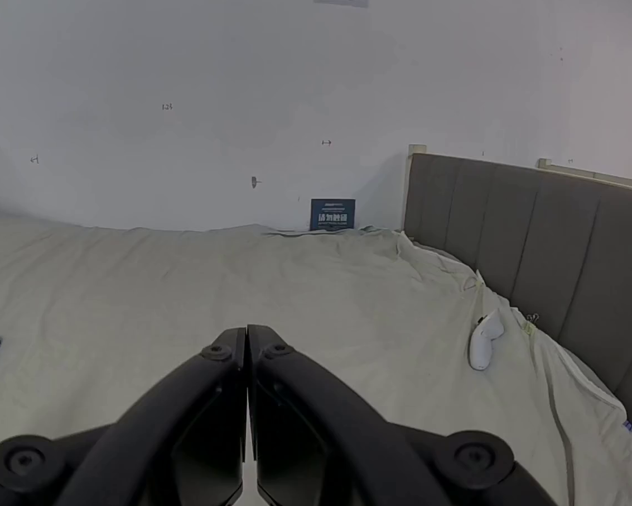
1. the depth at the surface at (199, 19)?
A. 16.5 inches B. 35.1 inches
B
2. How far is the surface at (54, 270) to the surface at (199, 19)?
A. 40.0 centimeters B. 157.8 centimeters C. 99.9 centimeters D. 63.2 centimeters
C
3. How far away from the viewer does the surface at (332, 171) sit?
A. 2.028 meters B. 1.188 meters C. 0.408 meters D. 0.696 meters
B
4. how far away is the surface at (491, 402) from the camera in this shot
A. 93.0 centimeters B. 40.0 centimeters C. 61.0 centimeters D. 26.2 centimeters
B
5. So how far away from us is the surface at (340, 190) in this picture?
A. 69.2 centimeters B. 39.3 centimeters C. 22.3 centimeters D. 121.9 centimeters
D
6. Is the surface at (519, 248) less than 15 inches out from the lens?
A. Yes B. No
B
